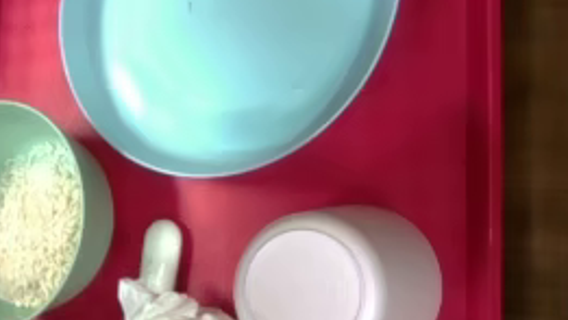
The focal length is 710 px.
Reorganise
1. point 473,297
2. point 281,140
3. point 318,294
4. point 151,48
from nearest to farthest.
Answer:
point 318,294 → point 473,297 → point 281,140 → point 151,48

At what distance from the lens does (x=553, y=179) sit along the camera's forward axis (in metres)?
0.311

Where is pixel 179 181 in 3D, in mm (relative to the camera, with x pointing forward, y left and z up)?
(368, 56, -12)

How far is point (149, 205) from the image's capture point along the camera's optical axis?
0.373 meters

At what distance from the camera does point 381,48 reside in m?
0.342

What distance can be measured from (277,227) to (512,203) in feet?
0.380

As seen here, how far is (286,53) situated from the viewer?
13.92 inches

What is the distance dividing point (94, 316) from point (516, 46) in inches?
9.84

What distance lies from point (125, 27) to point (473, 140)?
195 millimetres

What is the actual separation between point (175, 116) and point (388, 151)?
0.113 metres

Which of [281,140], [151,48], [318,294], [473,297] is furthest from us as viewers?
[151,48]

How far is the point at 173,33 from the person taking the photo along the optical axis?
37.8 centimetres

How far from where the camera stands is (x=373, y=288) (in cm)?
24.5

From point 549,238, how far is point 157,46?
8.48 inches

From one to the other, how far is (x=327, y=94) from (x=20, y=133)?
170 millimetres

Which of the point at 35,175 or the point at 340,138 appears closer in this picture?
the point at 340,138

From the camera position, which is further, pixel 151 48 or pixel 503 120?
pixel 151 48

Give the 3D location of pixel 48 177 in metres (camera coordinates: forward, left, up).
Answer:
(0.382, 0.131, -0.010)

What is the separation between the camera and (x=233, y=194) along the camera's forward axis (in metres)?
0.357

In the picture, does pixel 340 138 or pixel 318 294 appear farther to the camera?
pixel 340 138

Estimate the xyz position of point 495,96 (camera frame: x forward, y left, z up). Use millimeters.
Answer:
(312, -89, 26)

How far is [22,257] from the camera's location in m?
0.376

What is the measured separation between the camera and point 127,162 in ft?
1.250
